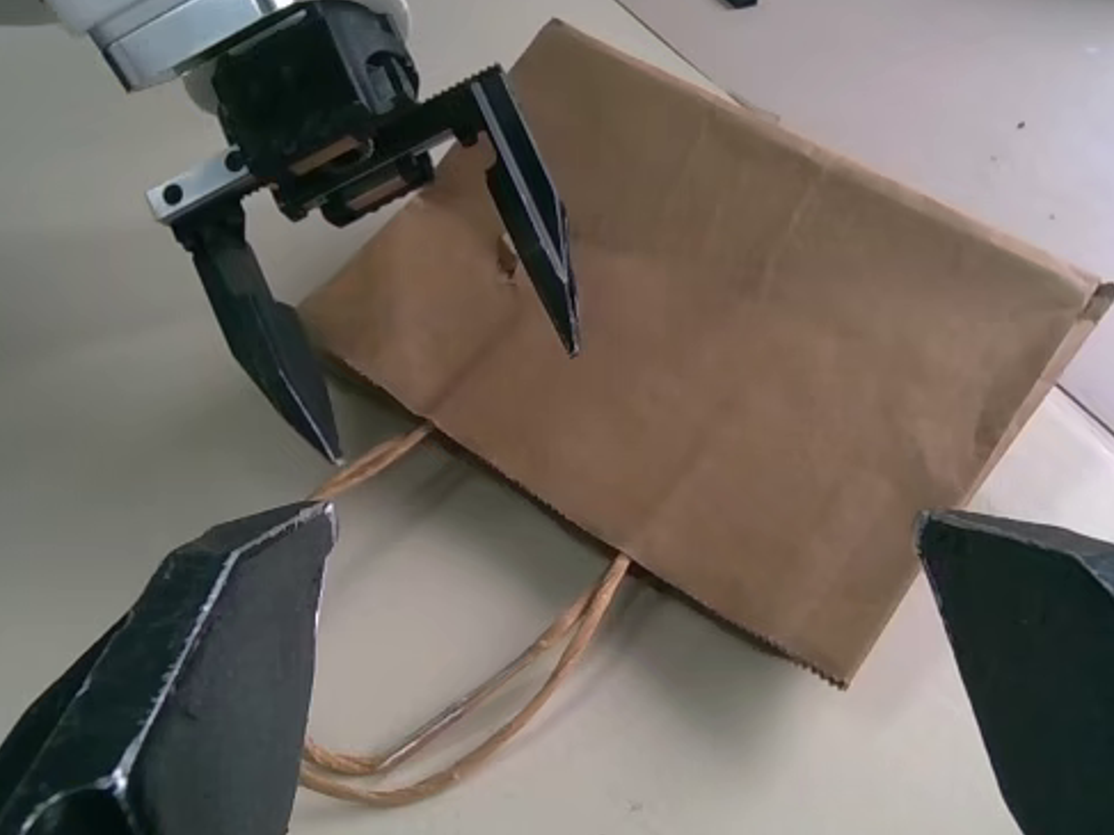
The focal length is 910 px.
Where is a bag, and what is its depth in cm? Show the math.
Location: (799, 390)
Edge pixels: (565, 519), (808, 145)
Size in pixels = sqrt((808 - 565)^2 + (519 - 145)^2) = 446 px
True size: about 13.8 cm
Distance from the camera = focal length * true size / size in pixels = 910 * 13.8 / 446 = 28.2 cm
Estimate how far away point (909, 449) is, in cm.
24.3
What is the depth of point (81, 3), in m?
0.196
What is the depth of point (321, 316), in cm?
29.7
